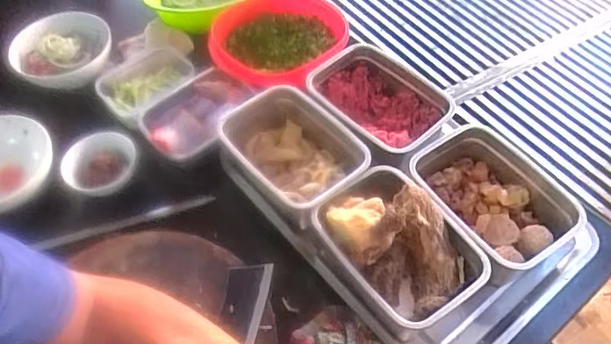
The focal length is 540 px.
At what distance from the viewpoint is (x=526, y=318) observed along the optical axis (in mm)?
672

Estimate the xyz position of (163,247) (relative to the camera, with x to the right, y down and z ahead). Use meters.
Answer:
(-0.188, 0.100, 0.708)

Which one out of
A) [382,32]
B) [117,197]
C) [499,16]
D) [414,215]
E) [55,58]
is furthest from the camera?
[499,16]

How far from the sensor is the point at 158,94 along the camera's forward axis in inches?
35.51

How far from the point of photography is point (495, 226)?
2.328 ft

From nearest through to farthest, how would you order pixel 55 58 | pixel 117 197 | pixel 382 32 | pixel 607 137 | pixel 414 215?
pixel 414 215, pixel 117 197, pixel 55 58, pixel 607 137, pixel 382 32

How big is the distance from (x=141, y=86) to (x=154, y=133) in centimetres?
13.4

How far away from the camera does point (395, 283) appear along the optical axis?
671 mm

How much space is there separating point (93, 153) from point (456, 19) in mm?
1672

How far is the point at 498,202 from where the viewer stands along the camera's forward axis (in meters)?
0.742

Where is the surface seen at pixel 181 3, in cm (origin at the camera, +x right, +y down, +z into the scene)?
(-23.3, -31.7, 100.4)

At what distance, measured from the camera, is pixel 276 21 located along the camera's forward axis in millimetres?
965

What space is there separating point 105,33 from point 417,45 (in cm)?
131.4

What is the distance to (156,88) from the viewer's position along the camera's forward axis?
91.2 cm

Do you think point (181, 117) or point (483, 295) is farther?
point (181, 117)

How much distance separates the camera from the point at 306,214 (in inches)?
28.65

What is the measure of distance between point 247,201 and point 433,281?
0.972 feet

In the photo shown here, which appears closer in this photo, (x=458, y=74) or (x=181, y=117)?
(x=181, y=117)

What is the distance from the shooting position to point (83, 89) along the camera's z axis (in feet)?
2.970

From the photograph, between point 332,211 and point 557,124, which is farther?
point 557,124

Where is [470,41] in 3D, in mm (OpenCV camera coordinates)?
(631, -497, 2040)

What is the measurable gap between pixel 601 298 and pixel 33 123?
1.362m

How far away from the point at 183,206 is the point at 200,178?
50 mm
